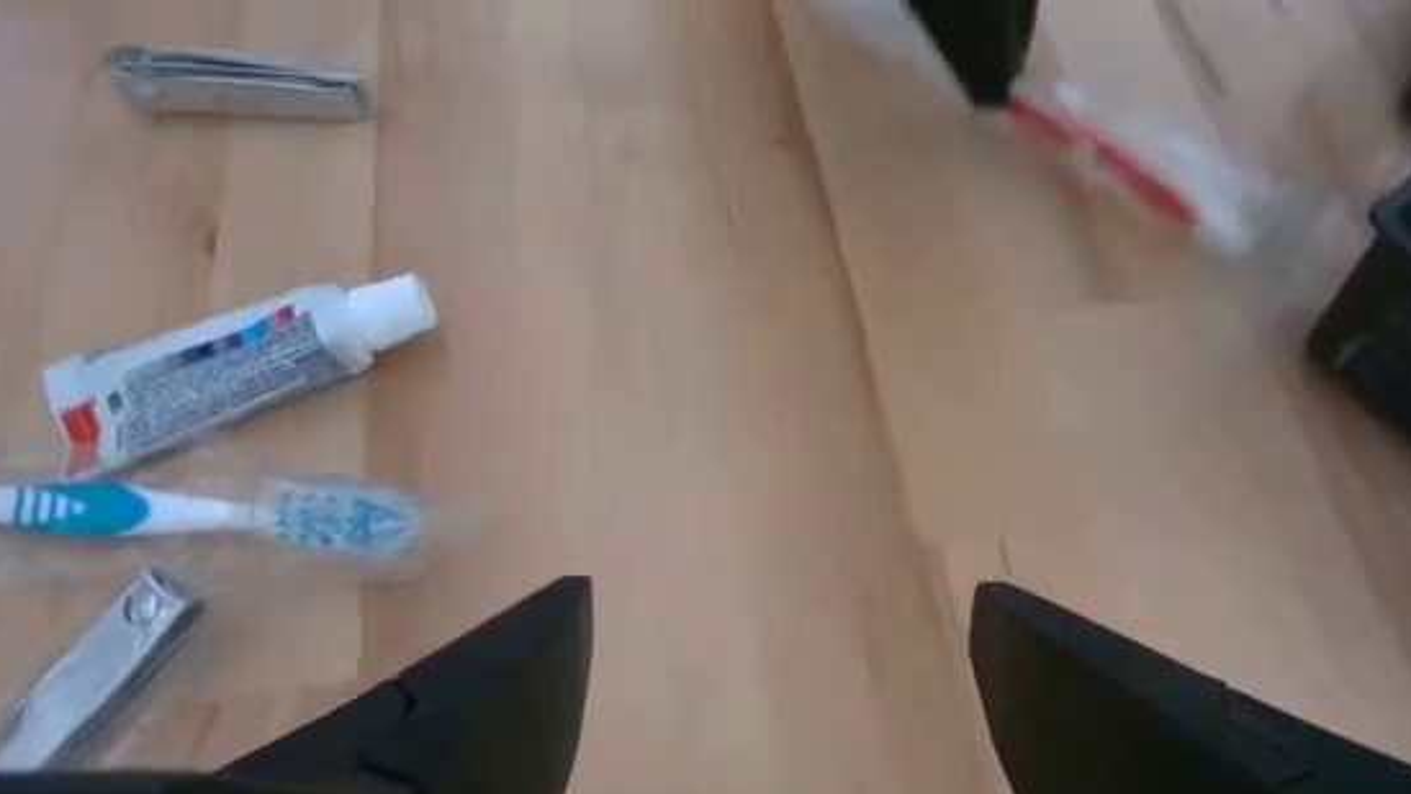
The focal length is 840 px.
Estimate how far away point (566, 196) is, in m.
0.256
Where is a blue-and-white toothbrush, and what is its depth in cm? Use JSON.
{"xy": [348, 517], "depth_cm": 19.4}
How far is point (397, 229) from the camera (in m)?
0.250
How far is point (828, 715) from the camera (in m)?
0.194
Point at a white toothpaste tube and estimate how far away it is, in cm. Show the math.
Location: (142, 397)
Edges: (58, 423), (435, 312)
Size in the image = √((435 − 58)² + (423 − 312)²) = 393 px
True size ≈ 10.2 cm
Distance from the camera = focal length × true size / size in the image = 840 × 10.2 / 393 = 21.8 cm
